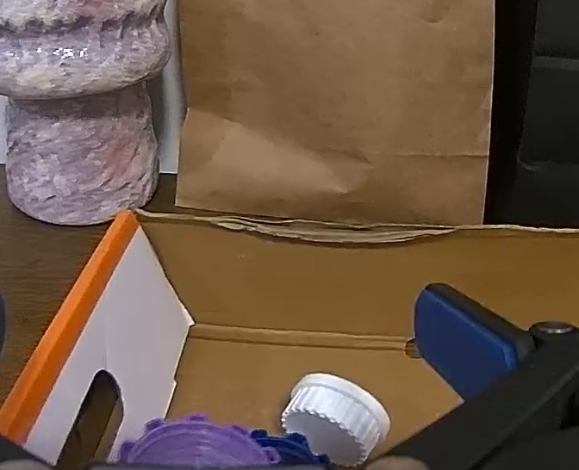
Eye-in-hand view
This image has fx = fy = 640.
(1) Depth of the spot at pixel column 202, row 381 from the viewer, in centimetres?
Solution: 29.2
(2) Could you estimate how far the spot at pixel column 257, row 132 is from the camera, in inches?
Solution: 16.6
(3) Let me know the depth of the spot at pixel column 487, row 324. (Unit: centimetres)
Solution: 11.8
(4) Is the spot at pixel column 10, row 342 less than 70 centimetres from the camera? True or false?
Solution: True
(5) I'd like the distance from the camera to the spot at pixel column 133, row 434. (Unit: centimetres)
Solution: 24.0
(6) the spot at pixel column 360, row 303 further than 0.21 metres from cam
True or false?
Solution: True
